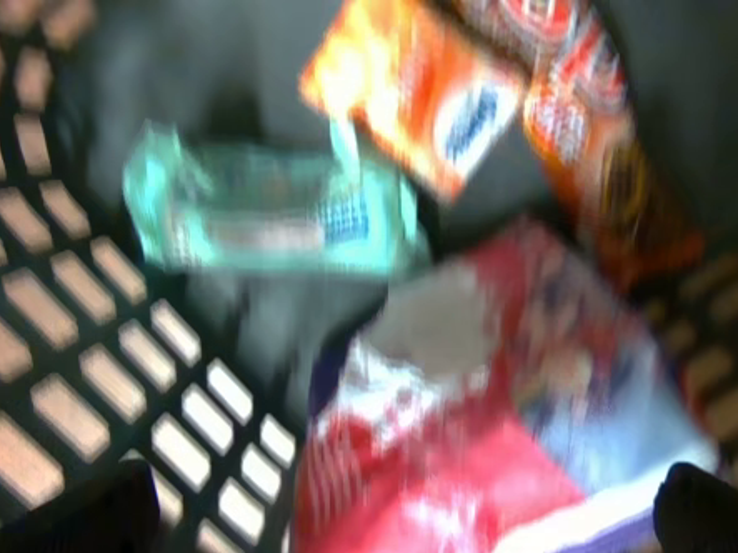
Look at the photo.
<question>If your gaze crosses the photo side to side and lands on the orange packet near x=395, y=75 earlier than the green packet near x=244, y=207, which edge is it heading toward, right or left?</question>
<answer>Left.</answer>
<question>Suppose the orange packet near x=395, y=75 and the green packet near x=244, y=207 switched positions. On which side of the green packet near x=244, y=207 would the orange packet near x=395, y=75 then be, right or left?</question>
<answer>Left.</answer>
